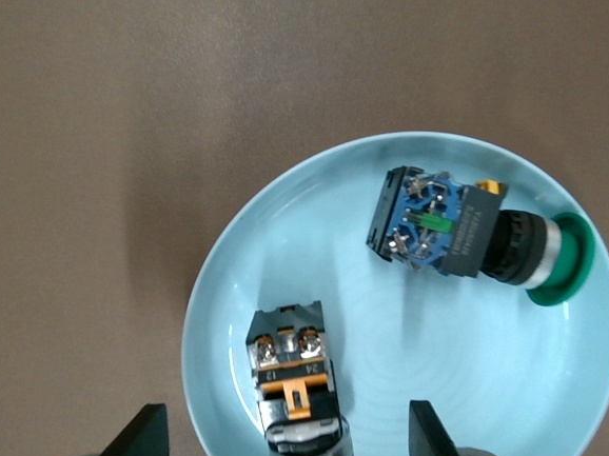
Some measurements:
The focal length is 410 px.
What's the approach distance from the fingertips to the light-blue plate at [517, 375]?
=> 30 mm
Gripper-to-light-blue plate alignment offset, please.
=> 106 mm to the right; 3 mm up
